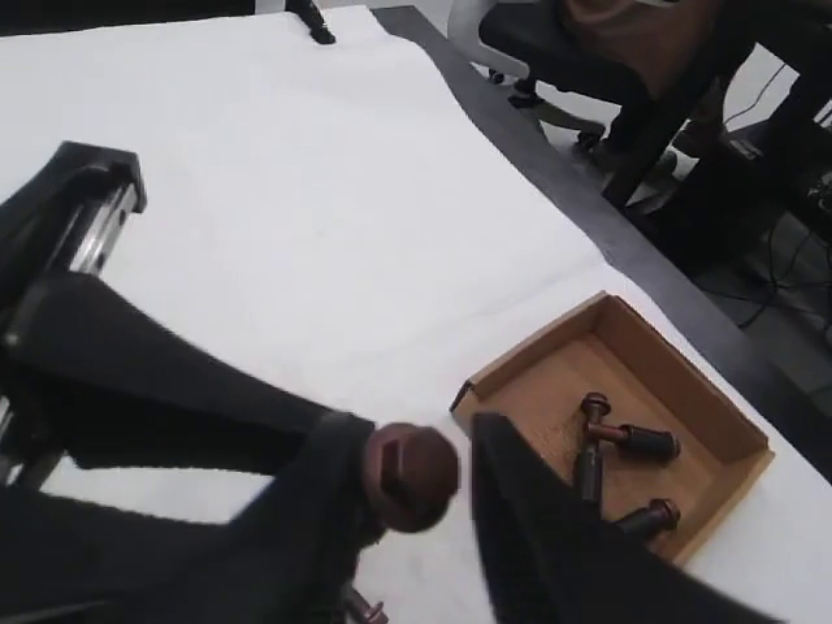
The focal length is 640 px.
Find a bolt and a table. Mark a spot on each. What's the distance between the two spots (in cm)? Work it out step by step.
Bolt: at (410, 475), depth ~ 11.0 cm
Table: at (325, 194), depth ~ 52.1 cm
Gap across the image ~ 12.8 cm
Depth gap = 52.1 - 11.0 = 41.1 cm
Straight-line distance = sqrt(gap across the image**2 + depth gap**2) = sqrt(12.8**2 + 41.1**2) = 43.0 cm
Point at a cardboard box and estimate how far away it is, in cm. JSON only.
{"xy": [697, 382], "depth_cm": 45.4}
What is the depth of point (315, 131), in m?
0.565
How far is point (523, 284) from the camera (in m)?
0.518
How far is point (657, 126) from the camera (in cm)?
138.6
